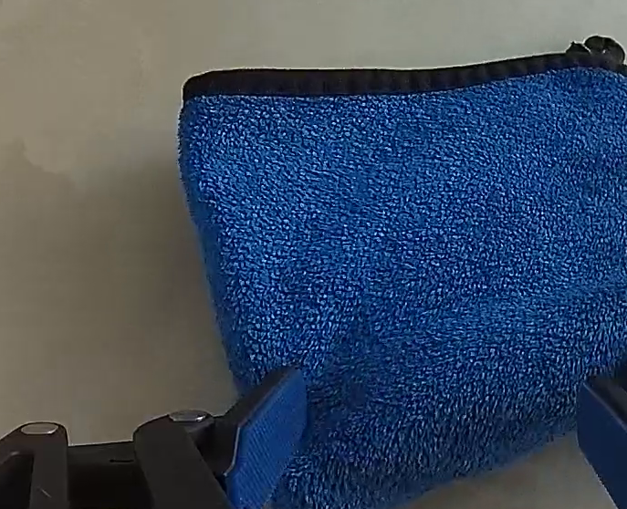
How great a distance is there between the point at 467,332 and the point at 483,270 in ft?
0.075

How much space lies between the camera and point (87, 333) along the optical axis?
0.207 m

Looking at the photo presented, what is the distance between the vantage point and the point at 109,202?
23.9 centimetres

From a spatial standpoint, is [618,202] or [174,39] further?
[174,39]

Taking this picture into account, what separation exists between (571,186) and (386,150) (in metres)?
0.062

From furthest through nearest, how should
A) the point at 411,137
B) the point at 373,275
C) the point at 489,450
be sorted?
the point at 411,137 → the point at 373,275 → the point at 489,450

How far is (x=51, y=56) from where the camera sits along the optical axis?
0.291m

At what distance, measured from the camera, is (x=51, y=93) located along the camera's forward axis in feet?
0.900

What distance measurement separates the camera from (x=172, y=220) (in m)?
0.235

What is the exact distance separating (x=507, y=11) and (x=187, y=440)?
0.298 metres

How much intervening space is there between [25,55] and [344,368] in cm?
22.1

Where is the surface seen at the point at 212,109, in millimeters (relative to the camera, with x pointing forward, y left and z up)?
(226, 34, 48)

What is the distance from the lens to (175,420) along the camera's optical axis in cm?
10.7

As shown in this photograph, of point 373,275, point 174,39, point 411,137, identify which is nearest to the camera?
point 373,275

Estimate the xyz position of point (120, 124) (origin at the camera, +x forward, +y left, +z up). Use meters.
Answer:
(0.264, 0.077, 0.050)

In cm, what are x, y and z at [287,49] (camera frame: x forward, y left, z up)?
(29.7, 1.3, 9.0)

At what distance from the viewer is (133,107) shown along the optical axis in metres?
0.270

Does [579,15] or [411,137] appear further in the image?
[579,15]

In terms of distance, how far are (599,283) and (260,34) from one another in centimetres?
19.1

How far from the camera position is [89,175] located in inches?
9.73

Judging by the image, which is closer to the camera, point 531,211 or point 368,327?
point 368,327

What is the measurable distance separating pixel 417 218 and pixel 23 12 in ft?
0.783

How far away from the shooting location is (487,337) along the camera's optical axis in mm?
176
